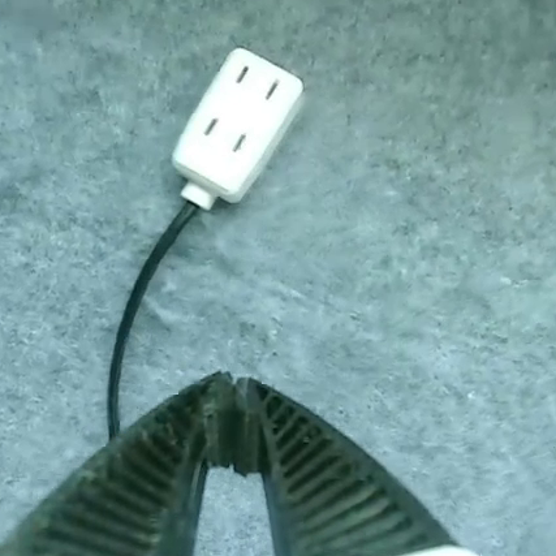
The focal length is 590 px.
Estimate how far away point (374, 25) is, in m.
0.238
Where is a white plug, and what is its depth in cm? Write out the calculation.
Pixel: (249, 107)
Edges: (191, 200), (273, 66)
Span in the image = √((273 − 191)² + (200 − 66)²) = 157 px
Actual span ≈ 5.9 cm
Distance from the camera = focal length × actual span ÷ span in the image = 590 × 5.9 ÷ 157 = 22.2 cm
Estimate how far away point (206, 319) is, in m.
0.235
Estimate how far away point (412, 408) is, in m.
0.232
